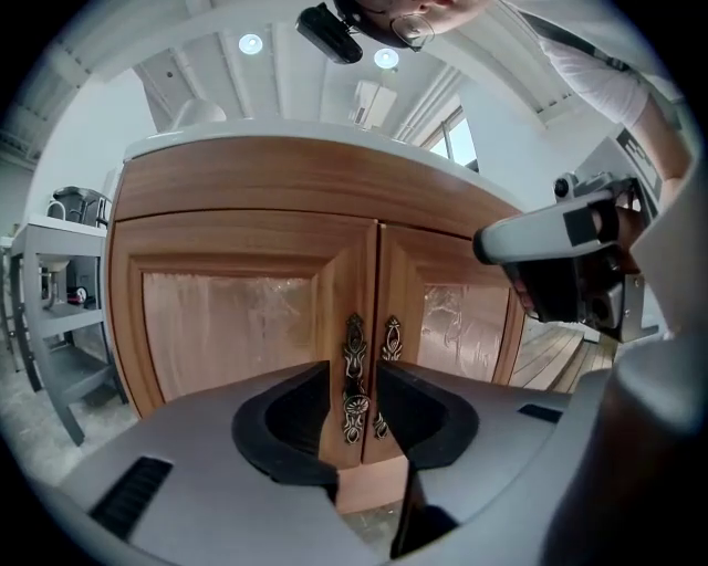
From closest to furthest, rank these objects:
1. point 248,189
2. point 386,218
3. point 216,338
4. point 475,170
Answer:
point 216,338, point 248,189, point 386,218, point 475,170

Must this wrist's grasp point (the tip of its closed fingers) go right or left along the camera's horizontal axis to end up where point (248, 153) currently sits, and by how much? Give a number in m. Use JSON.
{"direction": "left", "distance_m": 0.114}

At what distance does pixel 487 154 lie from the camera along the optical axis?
6.866 ft

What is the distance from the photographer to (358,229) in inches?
5.98

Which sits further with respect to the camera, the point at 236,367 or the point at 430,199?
the point at 430,199

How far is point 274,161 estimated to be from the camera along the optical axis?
0.434ft

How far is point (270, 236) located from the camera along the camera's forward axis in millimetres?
130

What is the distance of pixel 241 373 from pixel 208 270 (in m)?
0.076

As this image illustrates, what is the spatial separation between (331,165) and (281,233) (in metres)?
0.079

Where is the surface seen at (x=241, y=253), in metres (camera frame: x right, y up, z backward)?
(-0.101, 0.025, -0.133)

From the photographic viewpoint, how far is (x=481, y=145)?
7.041 feet

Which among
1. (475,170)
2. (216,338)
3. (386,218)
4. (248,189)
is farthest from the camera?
(475,170)

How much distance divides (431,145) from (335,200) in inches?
244.13

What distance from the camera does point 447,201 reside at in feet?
0.562

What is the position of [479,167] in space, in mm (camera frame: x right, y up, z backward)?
(2338, 2125, -2325)

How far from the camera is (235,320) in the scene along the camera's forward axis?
98 millimetres

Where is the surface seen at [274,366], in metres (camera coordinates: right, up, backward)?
(-0.055, -0.059, -0.102)

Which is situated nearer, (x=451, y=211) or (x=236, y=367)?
(x=236, y=367)

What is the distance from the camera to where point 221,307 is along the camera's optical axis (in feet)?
0.309

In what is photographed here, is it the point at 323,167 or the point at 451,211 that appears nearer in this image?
the point at 323,167

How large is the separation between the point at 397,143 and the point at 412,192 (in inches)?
2.56

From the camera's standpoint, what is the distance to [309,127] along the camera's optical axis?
0.425ft

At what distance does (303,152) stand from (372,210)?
8.6 cm

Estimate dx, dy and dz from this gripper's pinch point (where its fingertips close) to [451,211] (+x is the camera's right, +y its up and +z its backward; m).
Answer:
(0.108, 0.136, -0.064)

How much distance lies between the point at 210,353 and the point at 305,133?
0.208 meters

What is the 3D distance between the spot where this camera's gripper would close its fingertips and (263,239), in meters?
0.124
